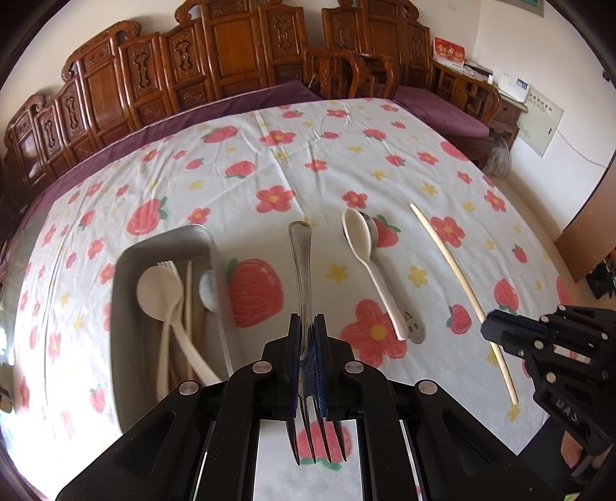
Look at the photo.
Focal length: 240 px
Camera distance of the point at x=132, y=211? Reply in plain English.

The point at x=132, y=211 has a depth from the camera of 31.5 centimetres.

From the camera, how far is the point at x=259, y=231? Reply in plain English.

Judging by eye, the point at x=259, y=231 is 28.2 centimetres from the camera.

What depth would a depth sensor at the camera report for the point at x=444, y=113? Reply in plain English.

Seen from the camera, the point at x=444, y=113 lies at a depth of 74.8 centimetres.

which is deeper the point at x=427, y=247 or the point at x=345, y=110
Reply in plain English.

Comparing the point at x=345, y=110 and the point at x=427, y=247, the more distant object is the point at x=345, y=110.

Which lies at the greater depth: the point at x=263, y=212 or the point at x=354, y=380? Reply in plain English.

Comparing the point at x=354, y=380 and the point at x=263, y=212, the more distant object is the point at x=263, y=212.

how far is the point at x=427, y=247 from the point at x=345, y=110 in real life
Reply in plain English.

The point at x=345, y=110 and the point at x=427, y=247 are 41.6 centimetres apart.

Please determine how far apart the point at x=263, y=212 and the point at x=259, y=231 are. Reply in plain English.

The real-world distance between the point at x=263, y=212 and the point at x=259, y=231 is approximately 3.2 centimetres.

